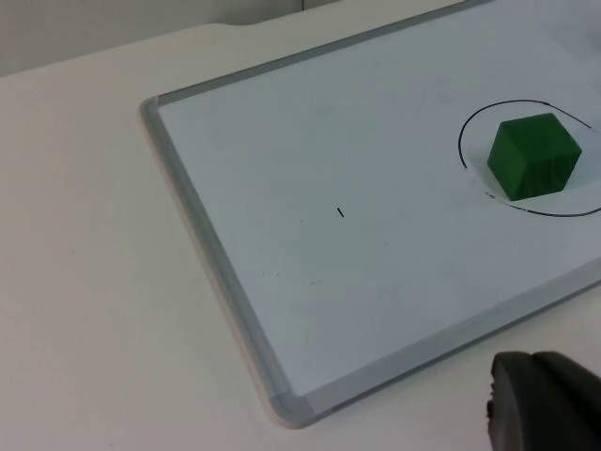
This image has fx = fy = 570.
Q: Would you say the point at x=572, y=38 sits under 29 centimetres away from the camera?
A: No
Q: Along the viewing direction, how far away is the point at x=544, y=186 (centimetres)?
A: 50.6 centimetres
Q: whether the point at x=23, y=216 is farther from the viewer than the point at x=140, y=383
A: Yes
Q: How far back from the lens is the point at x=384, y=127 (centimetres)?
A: 58.1 centimetres
